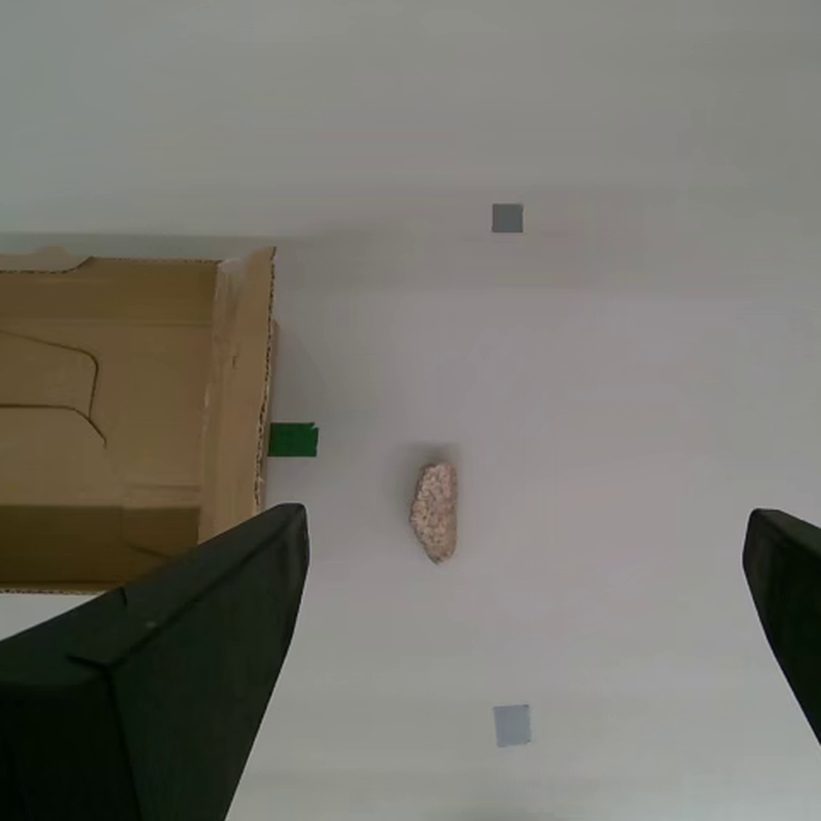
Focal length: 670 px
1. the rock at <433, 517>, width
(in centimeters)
roughly 3.1 cm
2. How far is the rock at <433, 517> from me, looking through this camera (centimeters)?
Maybe 46.8 cm.
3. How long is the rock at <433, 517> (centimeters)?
About 6.9 cm, I think.
